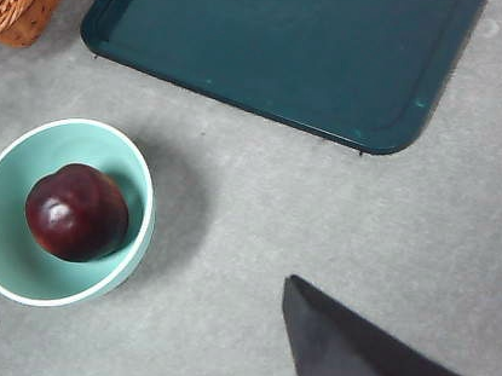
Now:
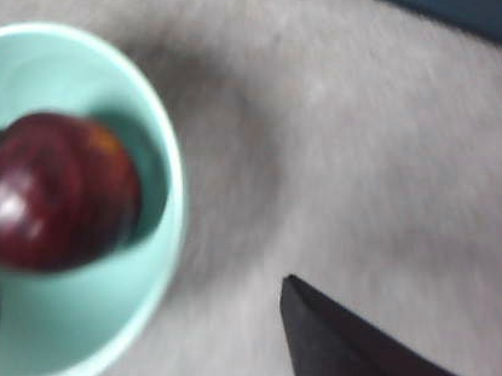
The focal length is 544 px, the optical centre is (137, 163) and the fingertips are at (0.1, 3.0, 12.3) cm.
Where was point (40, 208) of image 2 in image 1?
[75, 209]
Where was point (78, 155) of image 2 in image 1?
[96, 182]
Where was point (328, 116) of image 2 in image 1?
[230, 172]
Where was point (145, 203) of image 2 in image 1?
[130, 223]
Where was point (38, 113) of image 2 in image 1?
[73, 163]
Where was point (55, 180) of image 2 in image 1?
[84, 194]
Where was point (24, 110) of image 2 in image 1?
[65, 164]
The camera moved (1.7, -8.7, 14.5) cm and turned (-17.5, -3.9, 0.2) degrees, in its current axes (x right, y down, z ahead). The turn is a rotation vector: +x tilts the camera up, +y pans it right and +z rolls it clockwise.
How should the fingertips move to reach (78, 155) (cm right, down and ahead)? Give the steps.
Same point in image 1: (96, 182)
Lens distortion: small
With the camera's turn undone = (96, 182) rotated by (17.5, 3.9, -0.2) degrees = (132, 12)
Disparity in y = 12 − 155 = -143 px
Pixels from centre = 12 − 163 = -151 px
Depth = (focal length × move down − pixels from centre × move ahead) / disparity = (544 × (-8.7) − (-151) × 14.5) / (-143) = (-4732.8 − (-2189.5)) / (-143) = -2543.3 / (-143) = 17.8 cm
Right of the camera = (x − centre x) × depth / focal length = (78 − 137) × 17.8 / 544 = -1.9 cm
Down from the camera = (y − centre y) × depth / focal length = (155 − 163) × 17.8 / 544 = -0.3 cm
Offset = (right, down, depth) − fingertips = (-1.9, -0.3, 17.8) − (0.1, 3.0, 12.3) = (-2.0, -3.3, 5.5) cm
Between the fingers? no
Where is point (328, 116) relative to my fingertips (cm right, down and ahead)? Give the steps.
Same point in image 1: (230, 172)
Lens distortion: small
With the camera's turn undone = (230, 172) rotated by (17.5, 3.9, -0.2) degrees = (274, 0)
Disparity in y = 0 − 116 = -116 px
Pixels from centre = 0 − 163 = -163 px
Depth = (focal length × move down − pixels from centre × move ahead) / disparity = (544 × (-8.7) − (-163) × 14.5) / (-116) = (-4732.8 − (-2363.5)) / (-116) = -2369.3 / (-116) = 20.4 cm
Right of the camera = (x − centre x) × depth / focal length = (328 − 137) × 20.4 / 544 = 7.2 cm
Down from the camera = (y − centre y) × depth / focal length = (116 − 163) × 20.4 / 544 = -1.8 cm
Offset = (right, down, depth) − fingertips = (7.2, -1.8, 20.4) − (0.1, 3.0, 12.3) = (7.1, -4.8, 8.1) cm
Between the fingers? no
